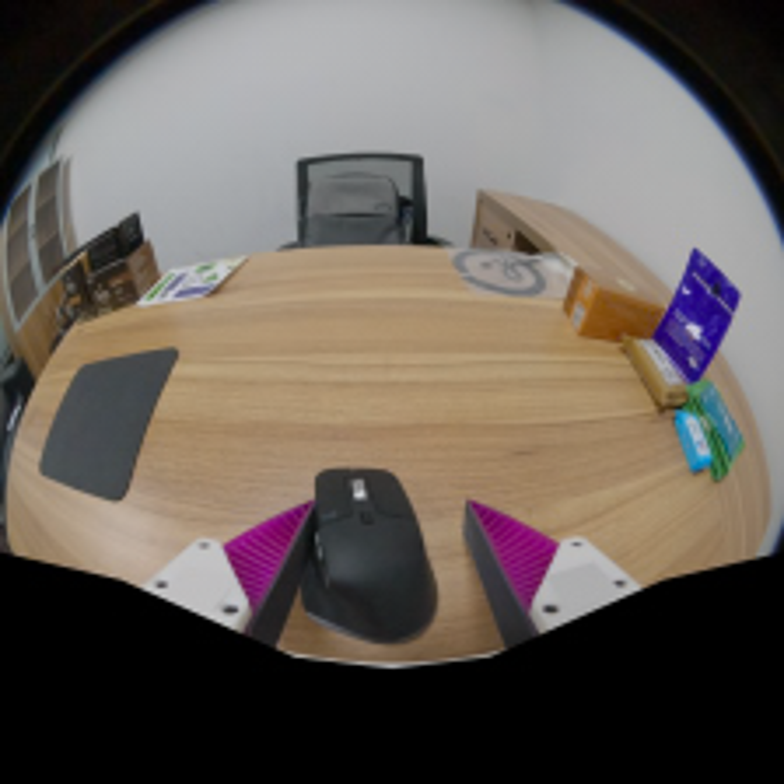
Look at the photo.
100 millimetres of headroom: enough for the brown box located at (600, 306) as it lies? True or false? true
